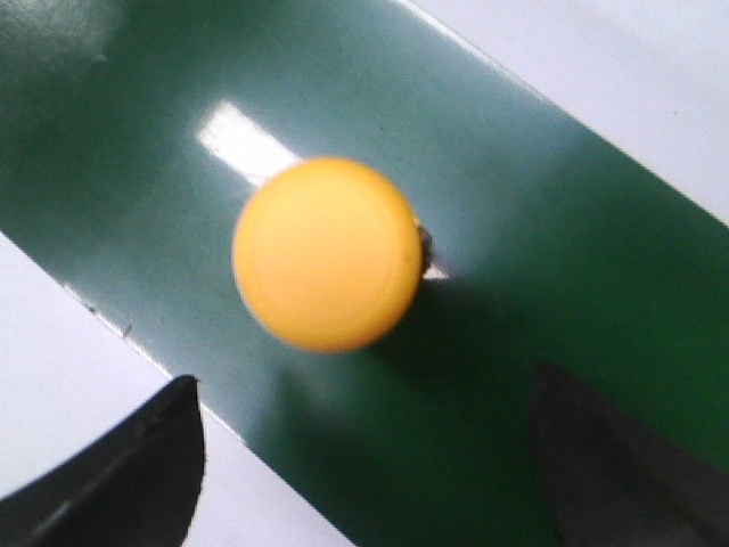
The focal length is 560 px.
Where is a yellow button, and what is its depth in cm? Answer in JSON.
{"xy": [327, 251], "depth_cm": 10.0}
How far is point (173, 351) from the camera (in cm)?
18.8
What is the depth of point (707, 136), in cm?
24.4
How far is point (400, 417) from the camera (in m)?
0.178
